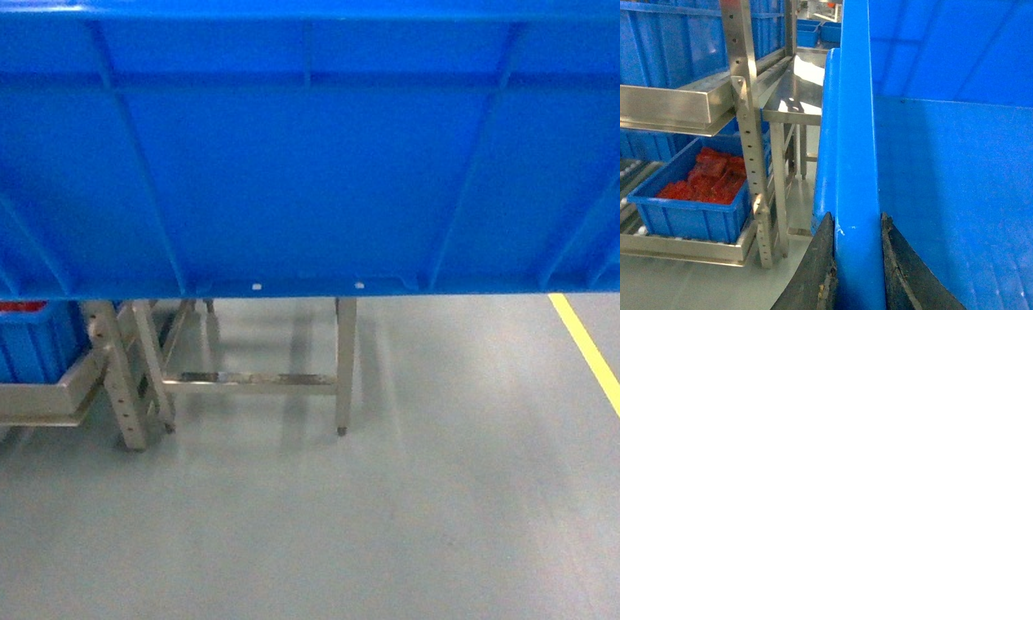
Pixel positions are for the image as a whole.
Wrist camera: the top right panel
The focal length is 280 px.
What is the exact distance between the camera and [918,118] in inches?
11.93

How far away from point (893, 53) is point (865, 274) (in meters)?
0.24

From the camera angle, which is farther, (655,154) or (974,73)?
(655,154)

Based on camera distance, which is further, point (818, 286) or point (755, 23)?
point (755, 23)

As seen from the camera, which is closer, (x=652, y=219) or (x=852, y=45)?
(x=852, y=45)

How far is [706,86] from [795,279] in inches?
26.38

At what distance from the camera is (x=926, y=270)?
0.07 m

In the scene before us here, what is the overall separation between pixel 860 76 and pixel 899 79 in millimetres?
194

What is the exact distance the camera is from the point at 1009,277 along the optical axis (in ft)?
0.74

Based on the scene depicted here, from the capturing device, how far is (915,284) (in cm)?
6.5

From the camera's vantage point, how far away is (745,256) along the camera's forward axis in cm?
97.4

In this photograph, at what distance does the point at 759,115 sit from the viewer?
31.26 inches

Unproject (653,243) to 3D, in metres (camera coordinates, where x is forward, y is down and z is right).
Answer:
(0.939, 0.305, -0.591)

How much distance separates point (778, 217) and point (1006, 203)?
3.130ft

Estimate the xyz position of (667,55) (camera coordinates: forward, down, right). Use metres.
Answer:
(0.596, -0.213, -0.338)

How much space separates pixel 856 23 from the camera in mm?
147

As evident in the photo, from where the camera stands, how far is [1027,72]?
293mm
